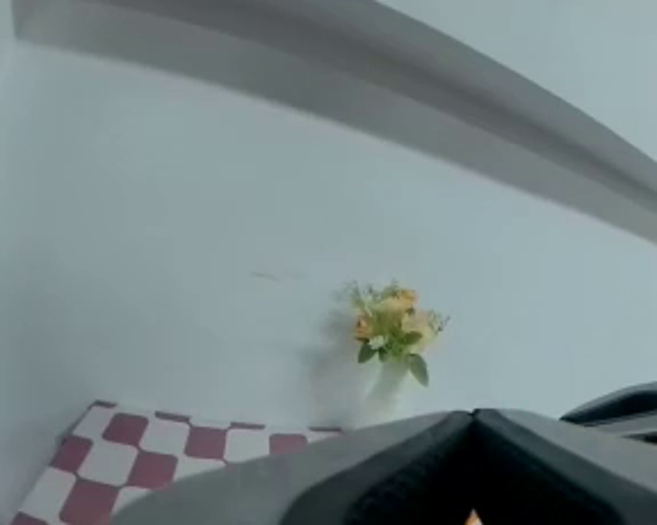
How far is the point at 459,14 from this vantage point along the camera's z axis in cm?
44.9

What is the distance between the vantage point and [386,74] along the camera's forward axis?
60.8 centimetres

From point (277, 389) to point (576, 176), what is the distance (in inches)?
32.68

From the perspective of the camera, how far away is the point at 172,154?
59.8cm

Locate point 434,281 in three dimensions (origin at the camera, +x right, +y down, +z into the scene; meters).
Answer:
(0.208, 0.041, 0.674)

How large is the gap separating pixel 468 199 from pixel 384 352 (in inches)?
14.05

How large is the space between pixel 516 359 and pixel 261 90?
788 millimetres

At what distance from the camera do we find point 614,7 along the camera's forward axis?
0.471 meters

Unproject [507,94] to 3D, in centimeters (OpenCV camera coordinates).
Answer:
(32.3, -33.4, 56.0)

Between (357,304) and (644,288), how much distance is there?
903 mm

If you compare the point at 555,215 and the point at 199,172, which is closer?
the point at 199,172

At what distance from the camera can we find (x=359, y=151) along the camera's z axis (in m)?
0.625

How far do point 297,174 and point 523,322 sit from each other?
0.593 metres

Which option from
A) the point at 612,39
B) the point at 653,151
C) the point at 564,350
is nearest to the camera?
the point at 612,39

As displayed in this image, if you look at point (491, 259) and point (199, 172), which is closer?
point (199, 172)

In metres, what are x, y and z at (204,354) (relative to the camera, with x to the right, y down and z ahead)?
(-0.226, 0.161, 0.645)

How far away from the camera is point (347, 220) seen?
64.0cm

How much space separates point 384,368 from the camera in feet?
1.923

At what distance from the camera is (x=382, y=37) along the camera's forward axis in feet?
1.753

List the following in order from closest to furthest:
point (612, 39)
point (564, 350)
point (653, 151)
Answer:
1. point (612, 39)
2. point (653, 151)
3. point (564, 350)

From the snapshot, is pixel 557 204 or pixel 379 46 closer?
pixel 379 46

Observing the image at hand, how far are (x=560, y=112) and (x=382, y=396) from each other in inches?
25.50

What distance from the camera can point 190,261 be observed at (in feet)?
2.047
